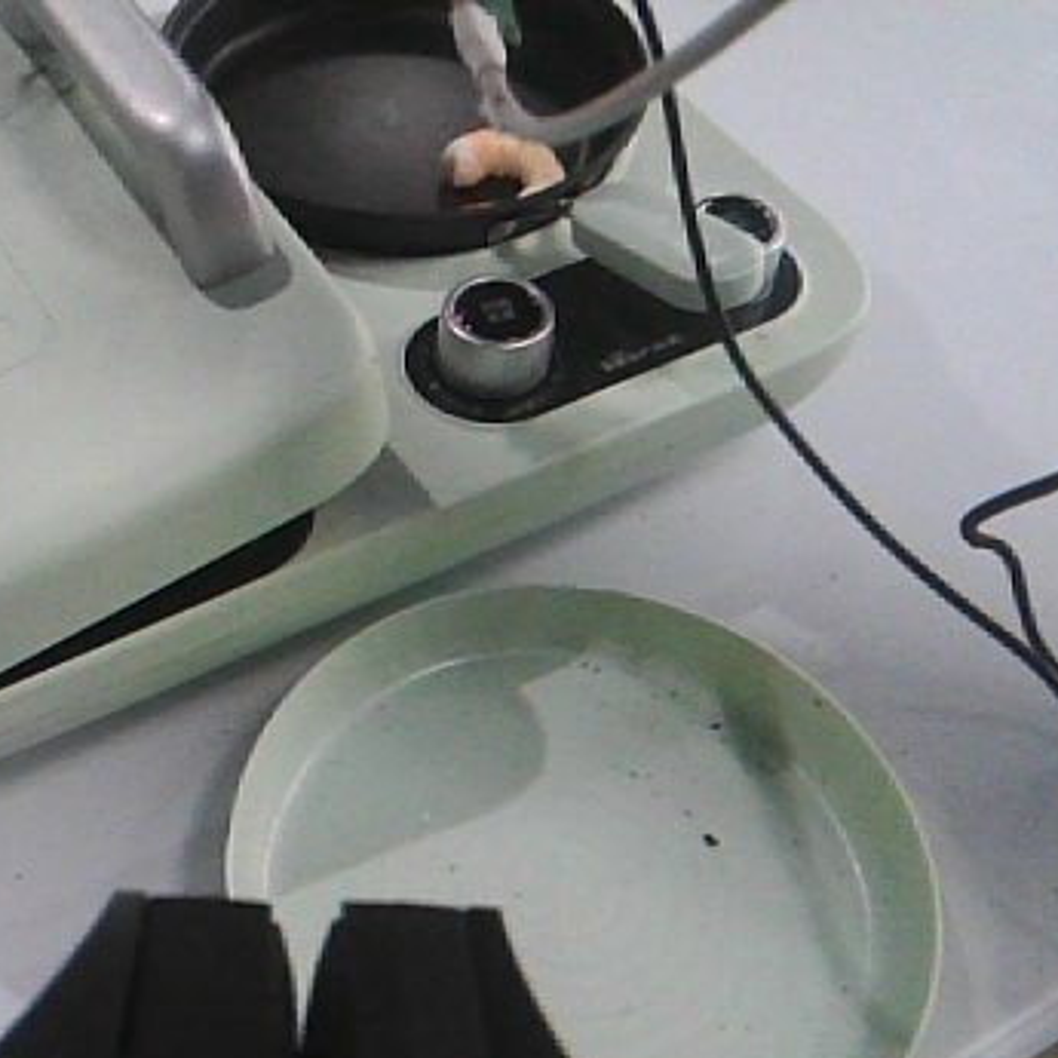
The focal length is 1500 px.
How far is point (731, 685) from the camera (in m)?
0.44
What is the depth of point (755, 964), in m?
0.40
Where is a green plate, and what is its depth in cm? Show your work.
Position in the image: (590, 765)
Edge pixels: (310, 674), (910, 1044)
Span in pixels = √((910 − 310)² + (1044 − 674)²) = 705 px
Actual span ≈ 18.3 cm
Distance from the camera = focal length × actual span ÷ span in pixels = 1500 × 18.3 ÷ 705 = 38.9 cm
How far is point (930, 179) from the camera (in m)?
0.60
